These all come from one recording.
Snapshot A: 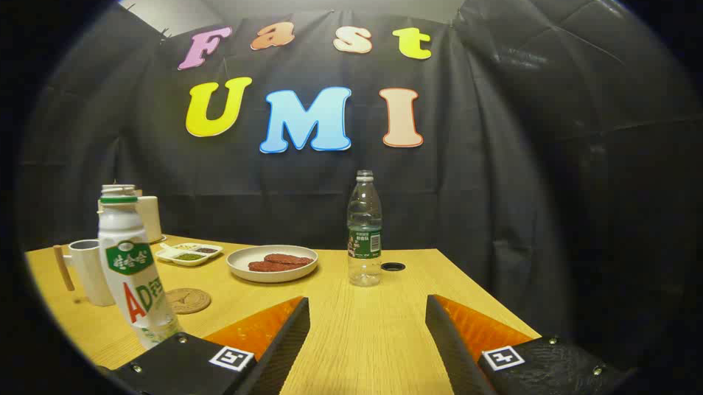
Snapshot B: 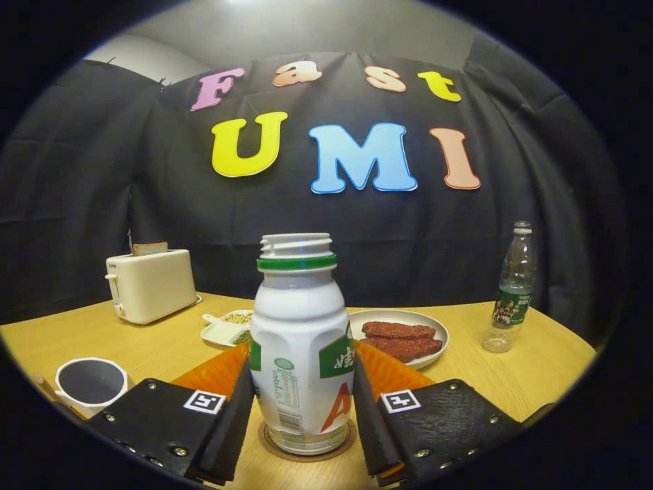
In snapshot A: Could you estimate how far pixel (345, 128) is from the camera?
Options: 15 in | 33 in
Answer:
33 in
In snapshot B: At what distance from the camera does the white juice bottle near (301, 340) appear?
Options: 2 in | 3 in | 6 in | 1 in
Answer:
3 in
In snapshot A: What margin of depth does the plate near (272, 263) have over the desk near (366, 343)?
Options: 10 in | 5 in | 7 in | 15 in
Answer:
10 in
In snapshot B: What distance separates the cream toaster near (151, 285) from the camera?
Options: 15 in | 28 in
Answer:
15 in
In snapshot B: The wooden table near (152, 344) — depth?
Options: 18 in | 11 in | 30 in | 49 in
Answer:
11 in
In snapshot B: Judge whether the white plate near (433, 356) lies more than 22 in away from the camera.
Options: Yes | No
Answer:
No
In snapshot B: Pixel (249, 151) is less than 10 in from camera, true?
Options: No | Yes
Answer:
No
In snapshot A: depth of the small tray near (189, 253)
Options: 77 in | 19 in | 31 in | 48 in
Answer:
19 in
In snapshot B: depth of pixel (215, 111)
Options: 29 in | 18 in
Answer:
29 in
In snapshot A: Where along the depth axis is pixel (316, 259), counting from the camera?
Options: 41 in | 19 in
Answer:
19 in
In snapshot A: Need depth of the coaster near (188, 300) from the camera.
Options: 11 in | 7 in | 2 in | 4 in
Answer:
11 in
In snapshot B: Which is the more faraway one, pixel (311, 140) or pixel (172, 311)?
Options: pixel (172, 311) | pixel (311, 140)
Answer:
pixel (311, 140)
